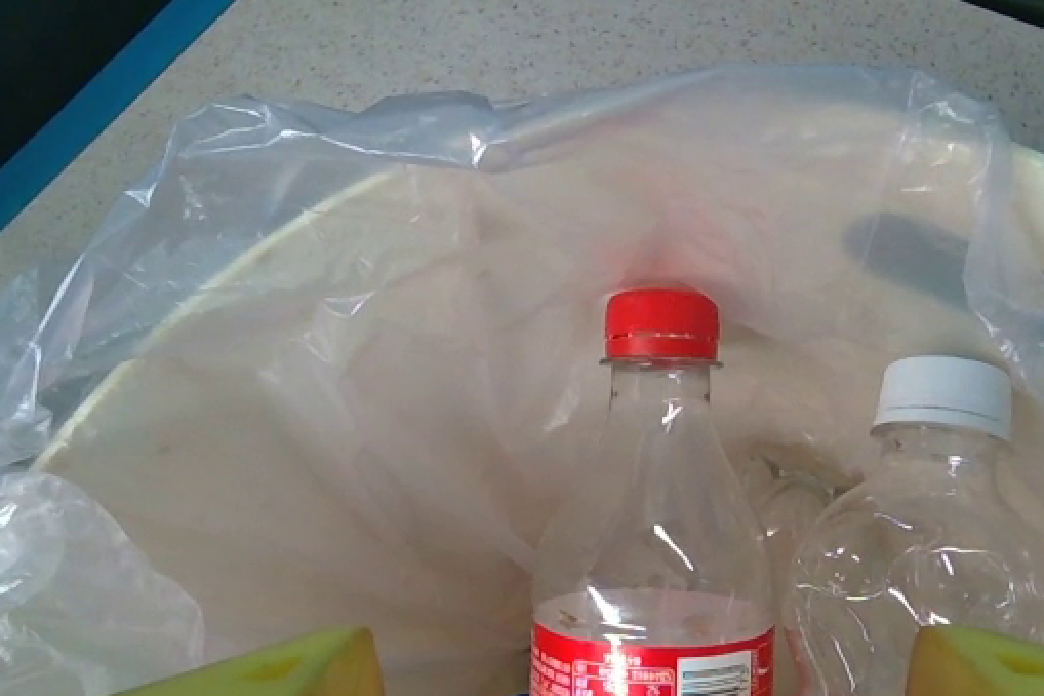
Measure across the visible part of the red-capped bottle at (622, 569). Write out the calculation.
Real size ≈ 5.8 cm
Endpoints: (535, 566), (767, 575)
Apparent size = √((767 - 535)² + (575 - 566)²) = 232 px
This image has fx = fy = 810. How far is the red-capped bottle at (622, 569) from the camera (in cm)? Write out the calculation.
Distance from the camera = focal length × real size / apparent size = 810 × 5.8 / 232 = 20.2 cm
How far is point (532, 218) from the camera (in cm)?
17.9
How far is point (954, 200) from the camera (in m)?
0.144
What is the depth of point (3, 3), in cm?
60.0
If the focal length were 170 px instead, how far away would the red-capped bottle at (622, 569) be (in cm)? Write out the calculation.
Distance from the camera = focal length × real size / apparent size = 170 × 5.8 / 232 = 4.2 cm
